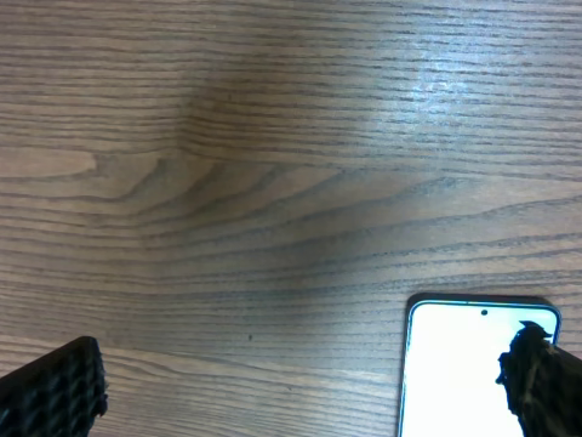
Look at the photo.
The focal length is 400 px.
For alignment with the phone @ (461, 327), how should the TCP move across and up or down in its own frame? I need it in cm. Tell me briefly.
You'd move 9.1cm right and 7.3cm down.
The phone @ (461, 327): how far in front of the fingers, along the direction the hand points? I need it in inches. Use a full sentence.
The gripper's remaining advance to be level with the phone @ (461, 327) is 3.7in.
